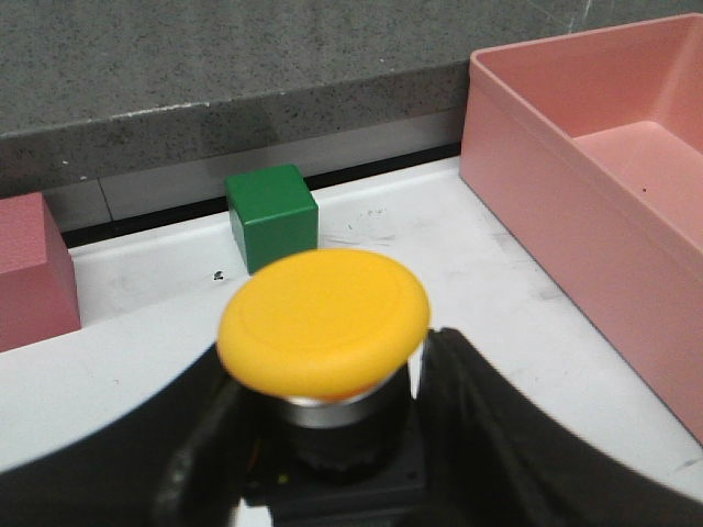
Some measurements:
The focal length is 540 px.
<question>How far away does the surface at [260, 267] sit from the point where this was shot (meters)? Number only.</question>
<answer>0.358</answer>
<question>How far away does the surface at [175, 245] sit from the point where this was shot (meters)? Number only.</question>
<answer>0.375</answer>
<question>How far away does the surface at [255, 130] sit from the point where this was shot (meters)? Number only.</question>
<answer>0.361</answer>
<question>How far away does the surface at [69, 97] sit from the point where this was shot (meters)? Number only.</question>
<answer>0.328</answer>
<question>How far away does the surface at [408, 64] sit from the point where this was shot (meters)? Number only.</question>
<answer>0.385</answer>
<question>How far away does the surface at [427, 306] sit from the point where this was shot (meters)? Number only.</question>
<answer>0.098</answer>
